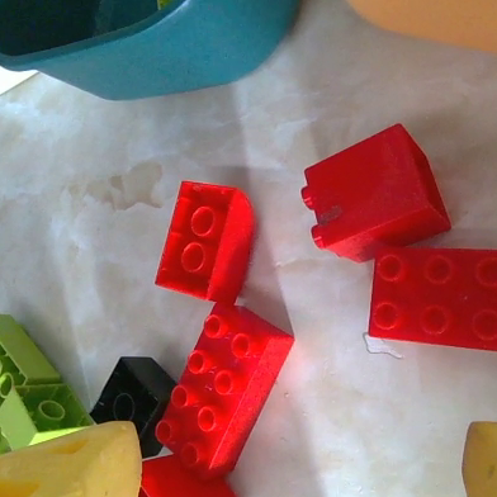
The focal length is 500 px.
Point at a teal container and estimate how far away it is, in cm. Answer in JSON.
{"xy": [75, 15], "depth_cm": 28.6}
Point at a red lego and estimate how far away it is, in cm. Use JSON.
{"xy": [472, 298], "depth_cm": 15.3}
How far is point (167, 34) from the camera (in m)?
0.190
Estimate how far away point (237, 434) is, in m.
0.199
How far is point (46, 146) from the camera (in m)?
0.319
